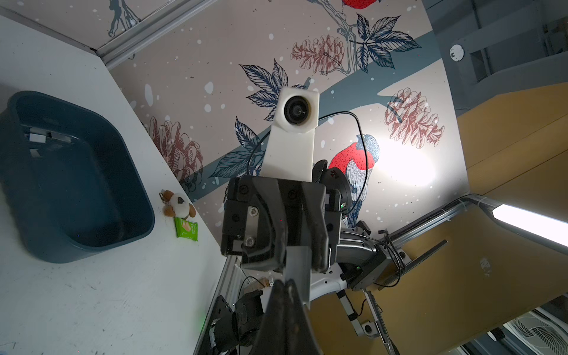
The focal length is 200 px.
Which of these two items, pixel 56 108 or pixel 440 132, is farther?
pixel 440 132

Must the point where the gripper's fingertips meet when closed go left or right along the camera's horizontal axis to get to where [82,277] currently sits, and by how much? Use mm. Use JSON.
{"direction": "left", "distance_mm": 297}

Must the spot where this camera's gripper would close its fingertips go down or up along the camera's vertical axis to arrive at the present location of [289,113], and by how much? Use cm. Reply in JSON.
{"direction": "up", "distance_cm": 9.6}

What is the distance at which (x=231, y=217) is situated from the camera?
17.3 centimetres

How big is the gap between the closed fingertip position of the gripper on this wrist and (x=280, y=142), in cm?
11.2

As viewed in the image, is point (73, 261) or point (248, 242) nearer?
point (248, 242)

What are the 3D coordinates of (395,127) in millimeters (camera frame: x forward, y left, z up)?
(689, -387, 147)

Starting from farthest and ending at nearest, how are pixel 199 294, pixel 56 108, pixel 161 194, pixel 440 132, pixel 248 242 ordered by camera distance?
pixel 440 132 → pixel 161 194 → pixel 199 294 → pixel 56 108 → pixel 248 242

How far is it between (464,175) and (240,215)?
928 millimetres

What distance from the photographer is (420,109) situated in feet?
2.215

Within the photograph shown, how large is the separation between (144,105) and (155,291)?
0.553m

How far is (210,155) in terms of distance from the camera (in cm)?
69.9

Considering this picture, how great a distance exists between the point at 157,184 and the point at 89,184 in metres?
0.183

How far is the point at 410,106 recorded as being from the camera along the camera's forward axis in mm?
673

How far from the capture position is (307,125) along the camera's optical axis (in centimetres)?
16.5

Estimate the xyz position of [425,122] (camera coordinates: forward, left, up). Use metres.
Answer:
(0.688, -0.493, 0.164)

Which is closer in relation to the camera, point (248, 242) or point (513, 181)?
point (248, 242)

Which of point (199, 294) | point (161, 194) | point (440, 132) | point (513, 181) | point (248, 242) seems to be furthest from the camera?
point (513, 181)

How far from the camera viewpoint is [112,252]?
1.162 ft

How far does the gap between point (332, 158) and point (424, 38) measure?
1.456 feet

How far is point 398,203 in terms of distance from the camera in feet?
2.532

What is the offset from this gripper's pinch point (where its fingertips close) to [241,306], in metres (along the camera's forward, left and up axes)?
(0.361, 0.093, -0.234)

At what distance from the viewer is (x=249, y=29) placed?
631 mm

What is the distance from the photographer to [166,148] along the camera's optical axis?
0.695m

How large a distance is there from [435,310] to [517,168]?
0.705 metres

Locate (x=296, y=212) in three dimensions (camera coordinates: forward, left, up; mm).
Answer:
(168, -12, -31)

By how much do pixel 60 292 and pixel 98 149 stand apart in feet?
0.815
